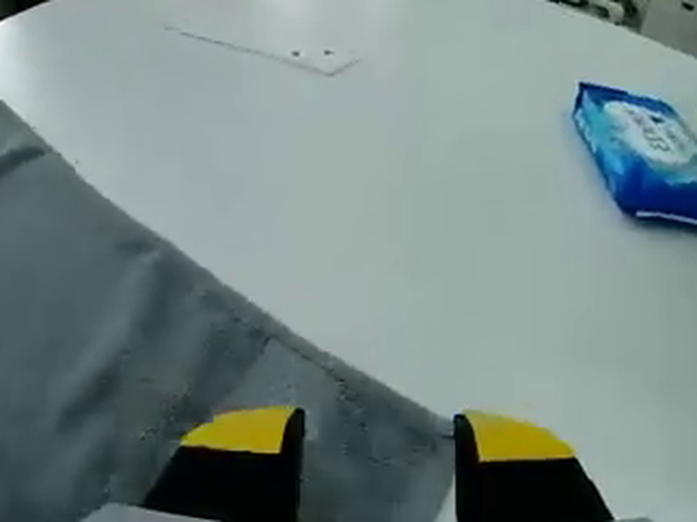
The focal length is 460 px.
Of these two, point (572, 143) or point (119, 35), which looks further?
point (119, 35)

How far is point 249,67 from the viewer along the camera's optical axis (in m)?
0.41

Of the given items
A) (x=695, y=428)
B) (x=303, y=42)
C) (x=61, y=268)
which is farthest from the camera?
(x=303, y=42)

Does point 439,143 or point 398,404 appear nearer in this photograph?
point 398,404

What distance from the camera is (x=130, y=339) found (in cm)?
20.1

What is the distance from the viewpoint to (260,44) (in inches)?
18.16

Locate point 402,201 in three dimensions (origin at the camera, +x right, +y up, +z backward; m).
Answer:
(0.034, 0.037, -0.284)

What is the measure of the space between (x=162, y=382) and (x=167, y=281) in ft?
0.20

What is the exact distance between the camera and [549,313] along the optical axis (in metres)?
0.23

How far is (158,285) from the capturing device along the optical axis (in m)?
0.23

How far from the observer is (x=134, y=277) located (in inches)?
8.96

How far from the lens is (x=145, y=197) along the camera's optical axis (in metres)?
0.27

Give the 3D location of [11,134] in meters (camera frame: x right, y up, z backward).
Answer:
(-0.308, 0.101, -0.320)

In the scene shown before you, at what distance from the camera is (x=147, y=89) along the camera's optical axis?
379mm

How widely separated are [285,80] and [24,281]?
0.944 feet

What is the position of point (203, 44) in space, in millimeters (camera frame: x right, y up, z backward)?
(-170, 243, -462)

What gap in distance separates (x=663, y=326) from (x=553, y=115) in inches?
9.59

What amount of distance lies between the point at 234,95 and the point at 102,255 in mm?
202

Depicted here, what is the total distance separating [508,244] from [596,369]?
9.4 cm

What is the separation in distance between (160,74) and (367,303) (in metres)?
0.33

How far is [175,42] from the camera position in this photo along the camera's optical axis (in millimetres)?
467

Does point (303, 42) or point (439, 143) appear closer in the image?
point (439, 143)

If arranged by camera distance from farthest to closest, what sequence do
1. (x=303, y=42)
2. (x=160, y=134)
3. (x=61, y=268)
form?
(x=303, y=42), (x=160, y=134), (x=61, y=268)
